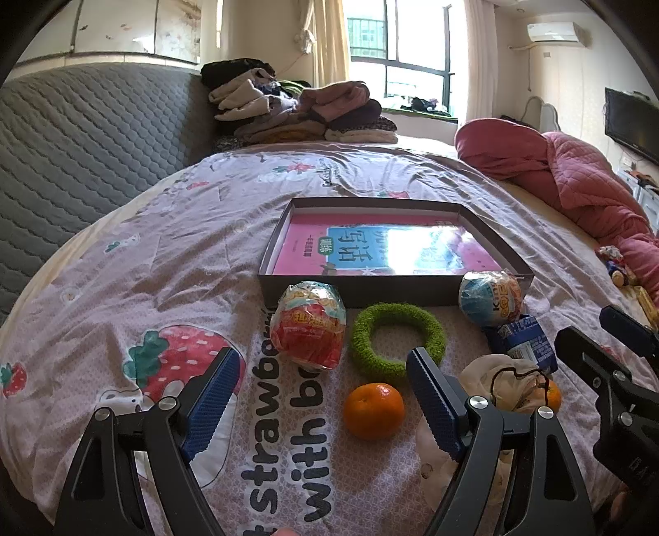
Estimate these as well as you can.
Query: Estimate how far from the lens the bed seen at (173, 255) is. Round it. Say it as you would aloud.
Result: Thirty-one centimetres
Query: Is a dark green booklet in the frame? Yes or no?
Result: No
